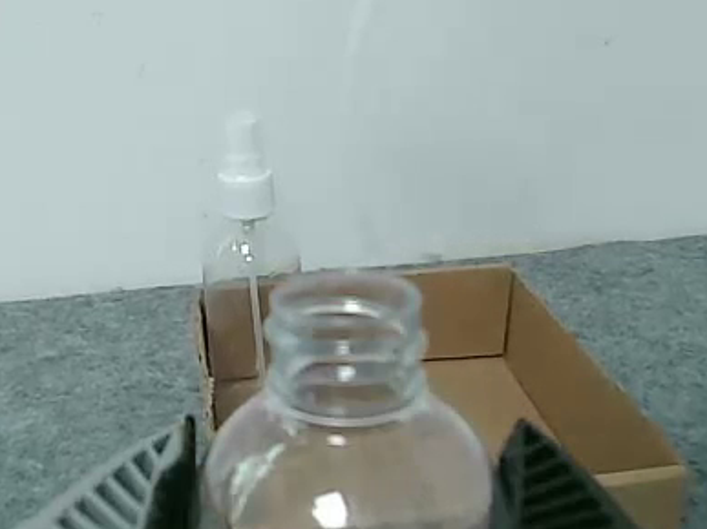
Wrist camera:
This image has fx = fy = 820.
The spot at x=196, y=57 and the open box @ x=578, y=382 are three hundred six millimetres apart.
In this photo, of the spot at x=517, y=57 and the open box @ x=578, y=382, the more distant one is the spot at x=517, y=57.
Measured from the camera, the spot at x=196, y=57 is five hundred thirty millimetres away.
